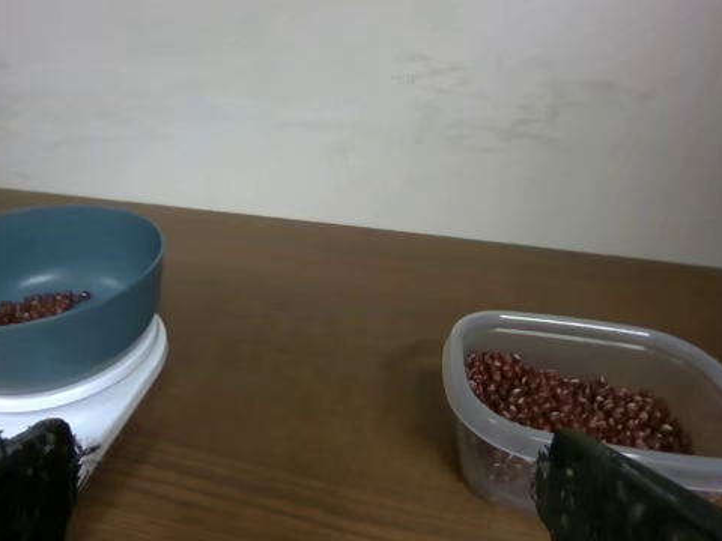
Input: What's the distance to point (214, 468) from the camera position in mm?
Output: about 293 millimetres
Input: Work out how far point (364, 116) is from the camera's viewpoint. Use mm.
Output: about 574 millimetres
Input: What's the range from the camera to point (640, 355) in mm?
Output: about 331 millimetres
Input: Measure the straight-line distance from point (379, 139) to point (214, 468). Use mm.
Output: about 418 millimetres
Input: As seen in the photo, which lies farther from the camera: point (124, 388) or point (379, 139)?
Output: point (379, 139)
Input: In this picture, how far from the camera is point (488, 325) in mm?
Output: about 329 millimetres
